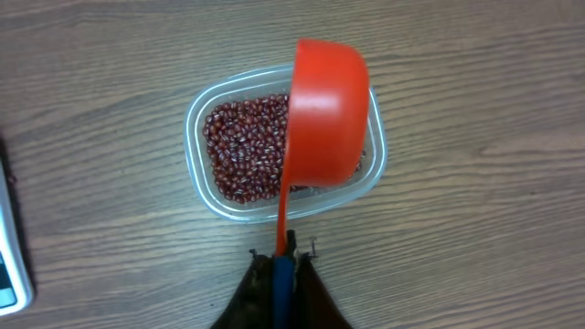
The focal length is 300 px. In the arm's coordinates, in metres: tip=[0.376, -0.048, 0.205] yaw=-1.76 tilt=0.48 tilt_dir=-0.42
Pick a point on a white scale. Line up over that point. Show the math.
White scale: pixel (15, 281)
Spot straight below the gripper: (270, 212)
Offset right in the picture ~ -0.226 m
Offset up in the picture ~ -0.066 m
Picture right, in the arm's axes = (cos(yaw), sin(yaw)) = (cos(-1.76), sin(-1.76)) = (-0.188, -0.982)
Picture up, in the arm's axes = (-sin(yaw), cos(yaw)) = (0.982, -0.188)
Move = offset right * picture right + offset up * picture up = -0.226 * (-0.188, -0.982) + (-0.066) * (0.982, -0.188) = (-0.022, 0.234) m
New position = tip + move = (0.376, -0.048) + (-0.022, 0.234) = (0.354, 0.186) m
Length of the move = sqrt((-0.022)**2 + 0.234**2) = 0.235 m
Already lined up (within 0.02 m)? 0.235 >= 0.02, so no
